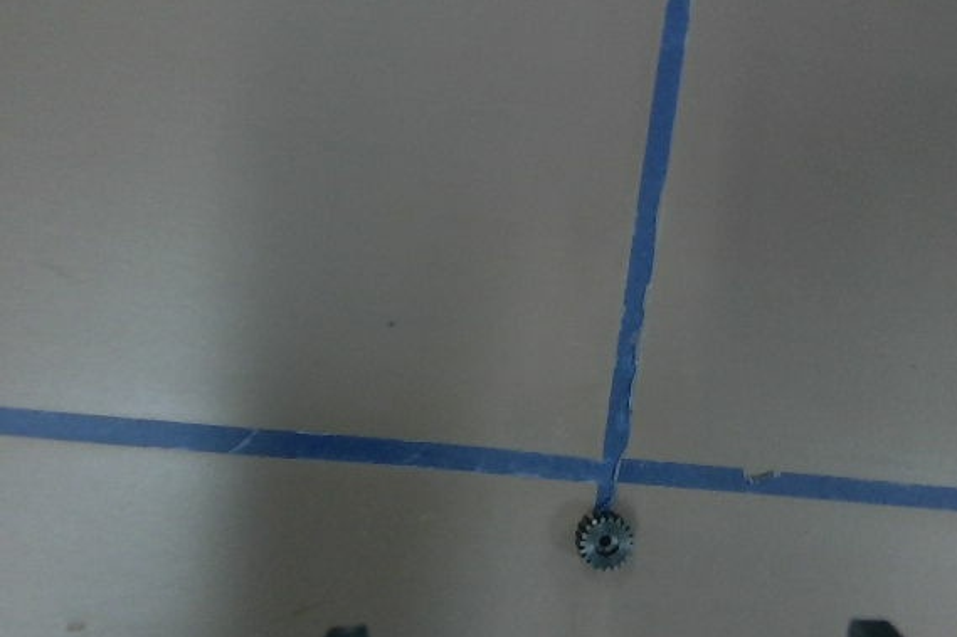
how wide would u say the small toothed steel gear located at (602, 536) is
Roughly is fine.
1 inch
